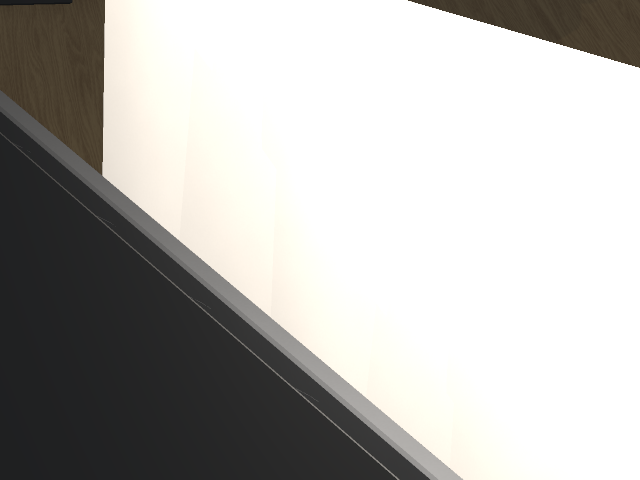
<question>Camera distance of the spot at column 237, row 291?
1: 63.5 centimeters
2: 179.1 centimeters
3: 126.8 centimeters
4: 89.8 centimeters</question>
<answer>4</answer>
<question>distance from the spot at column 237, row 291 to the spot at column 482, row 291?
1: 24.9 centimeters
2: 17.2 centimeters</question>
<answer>1</answer>
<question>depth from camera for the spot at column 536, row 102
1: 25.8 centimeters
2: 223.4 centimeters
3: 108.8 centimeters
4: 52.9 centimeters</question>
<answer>3</answer>
